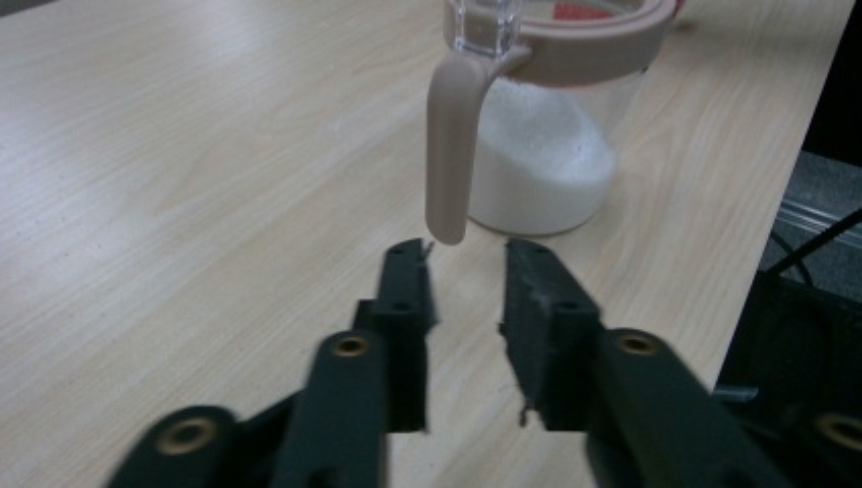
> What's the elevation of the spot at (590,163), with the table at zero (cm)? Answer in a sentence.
Its height is 4.0 cm.
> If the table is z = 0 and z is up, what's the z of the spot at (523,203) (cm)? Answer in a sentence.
Its height is 2.1 cm.
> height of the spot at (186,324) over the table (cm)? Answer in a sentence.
It's 0.0 cm up.
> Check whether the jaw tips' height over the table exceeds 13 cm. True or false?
false
